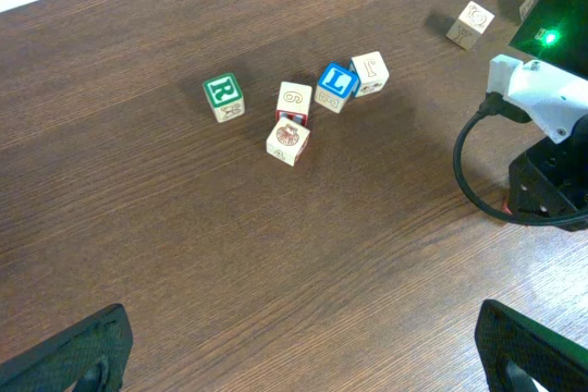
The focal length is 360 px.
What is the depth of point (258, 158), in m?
0.348
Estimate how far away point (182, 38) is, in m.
0.373
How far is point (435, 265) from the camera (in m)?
0.337
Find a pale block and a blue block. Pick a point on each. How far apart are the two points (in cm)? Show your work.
Pale block: at (286, 142), depth ≈ 32.2 cm
Blue block: at (338, 82), depth ≈ 34.2 cm
Offset in the image plane ≈ 7.8 cm
Depth offset = 34.2 − 32.2 = 2.0 cm
Total distance = √(offset in the image plane² + depth offset²) = √(7.8² + 2.0²) = 8.1 cm
